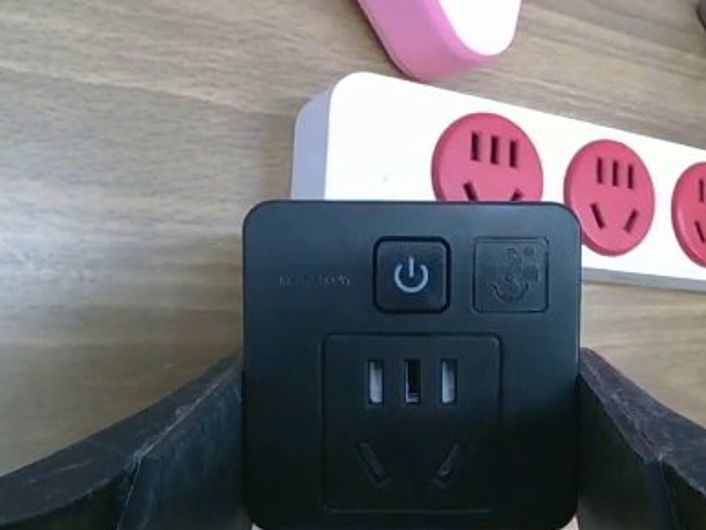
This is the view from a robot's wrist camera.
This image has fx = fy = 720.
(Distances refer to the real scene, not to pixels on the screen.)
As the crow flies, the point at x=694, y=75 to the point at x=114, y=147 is 22 centimetres.
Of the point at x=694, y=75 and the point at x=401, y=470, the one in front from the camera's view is the point at x=401, y=470.
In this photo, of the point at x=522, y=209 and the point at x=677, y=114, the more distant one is the point at x=677, y=114.
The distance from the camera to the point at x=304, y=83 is 21 centimetres.
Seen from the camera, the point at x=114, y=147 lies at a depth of 19 centimetres.
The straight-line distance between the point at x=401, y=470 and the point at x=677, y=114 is 21 centimetres.
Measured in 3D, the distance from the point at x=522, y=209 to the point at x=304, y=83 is 11 centimetres.
